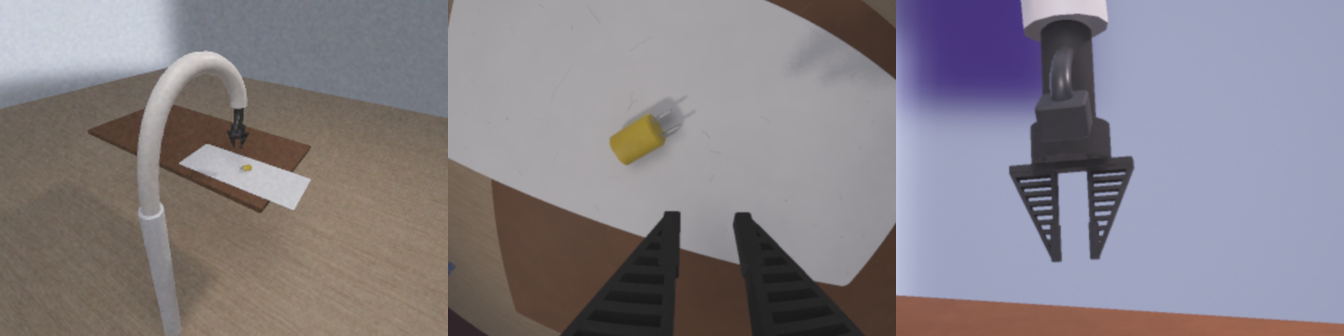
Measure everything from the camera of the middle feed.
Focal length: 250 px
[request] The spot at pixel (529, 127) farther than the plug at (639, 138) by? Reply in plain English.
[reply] Roughly 3.3cm farther from the camera.
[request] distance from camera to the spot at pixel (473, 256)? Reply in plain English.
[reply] 178.3cm or so.
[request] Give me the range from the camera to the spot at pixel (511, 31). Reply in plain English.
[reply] 17.1cm from the camera.
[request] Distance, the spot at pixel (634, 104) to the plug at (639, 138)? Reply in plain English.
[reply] The distance is about 3.4cm.
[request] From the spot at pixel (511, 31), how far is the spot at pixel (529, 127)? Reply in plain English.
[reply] 9.4cm
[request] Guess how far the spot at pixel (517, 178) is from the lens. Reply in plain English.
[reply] About 22.9cm.
